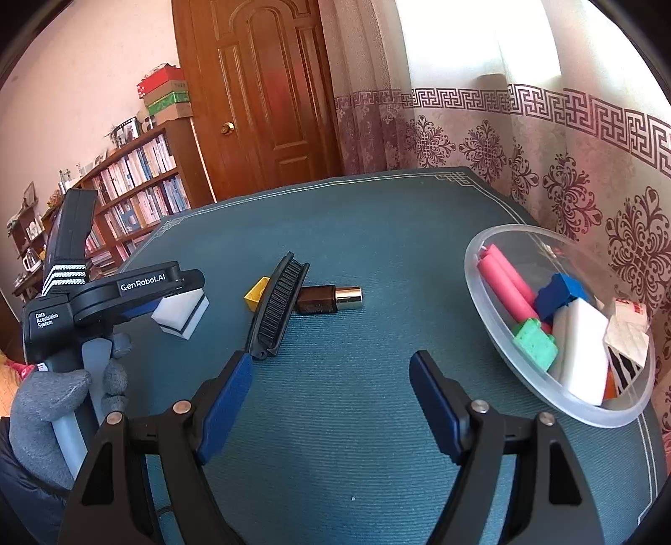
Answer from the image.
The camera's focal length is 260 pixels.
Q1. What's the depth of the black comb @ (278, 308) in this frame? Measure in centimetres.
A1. 21.4cm

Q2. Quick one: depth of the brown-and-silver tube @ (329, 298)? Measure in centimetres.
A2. 22.1cm

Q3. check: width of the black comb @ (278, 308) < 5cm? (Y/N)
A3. Y

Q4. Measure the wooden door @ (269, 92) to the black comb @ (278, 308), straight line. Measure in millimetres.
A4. 1312mm

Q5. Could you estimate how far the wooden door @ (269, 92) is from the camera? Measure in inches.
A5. 39.7in

